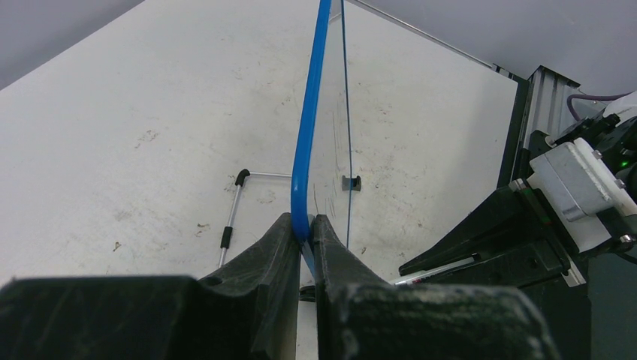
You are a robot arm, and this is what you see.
Question: Which is the far one, the spot at column 51, row 274 or the spot at column 161, row 53? Tell me briefly.
Answer: The spot at column 161, row 53 is more distant.

Question: Please compute the straight-line distance between the spot at column 51, row 274 and the spot at column 620, row 322. Tell me briefly.
Answer: They're about 71.6 cm apart.

Question: what depth is the spot at column 363, row 229 at
Tell me briefly.
Answer: About 44.1 cm.

Question: How far back is the spot at column 448, row 83 relative to the spot at column 415, row 142, as seen by the camera? Tell me briefly.
Answer: Looks like 9.3 cm.

Question: How do the spot at column 547, row 52 and the spot at column 620, row 322 compare, which is closer to the camera? Tell me briefly.
Answer: The spot at column 620, row 322 sits closer.

Question: What's the as-the-crow-flies distance from the spot at column 161, row 53 to the spot at column 363, row 229? Tell me briefly.
Answer: The distance is about 43.4 cm.

